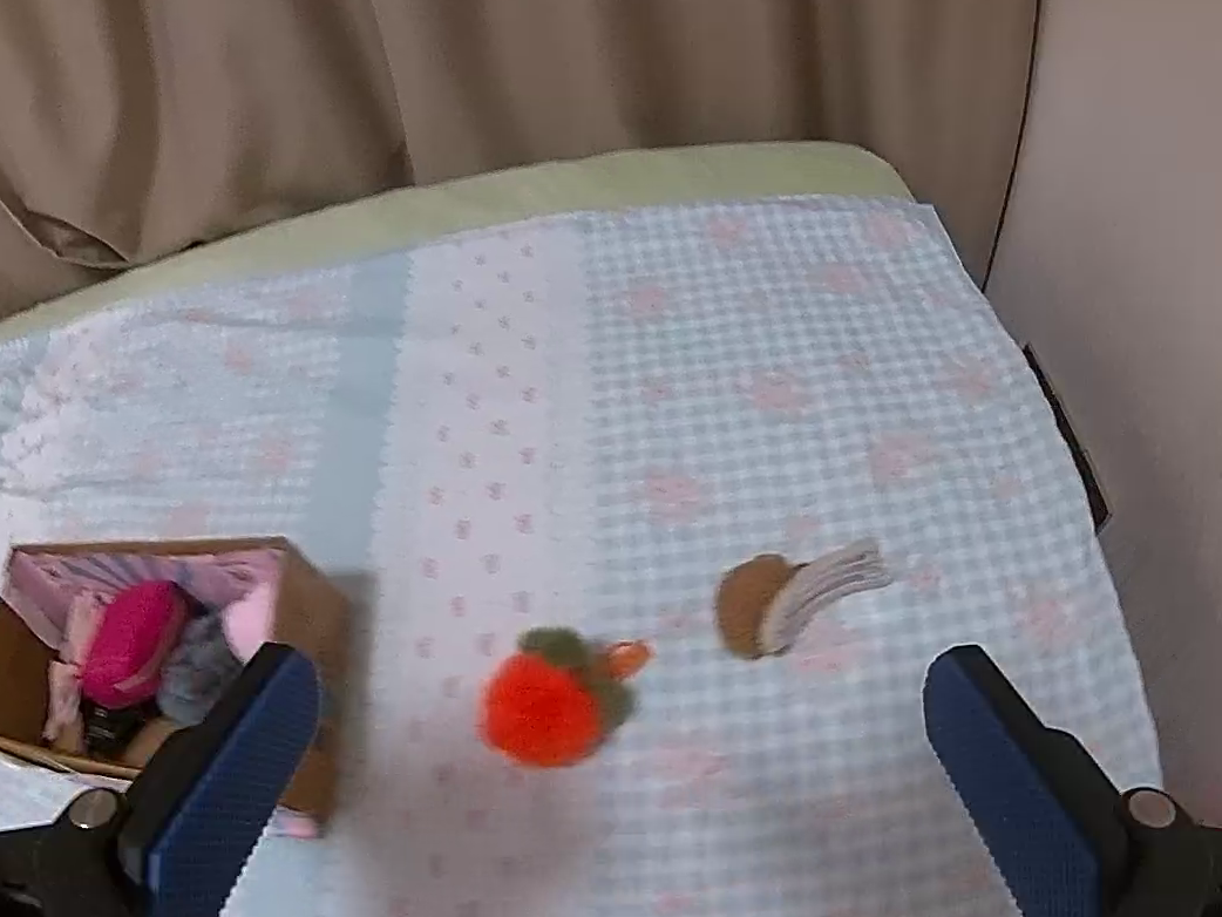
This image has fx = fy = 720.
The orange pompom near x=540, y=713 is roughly 7.4cm across.
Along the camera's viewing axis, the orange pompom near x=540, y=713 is 38.8cm out.
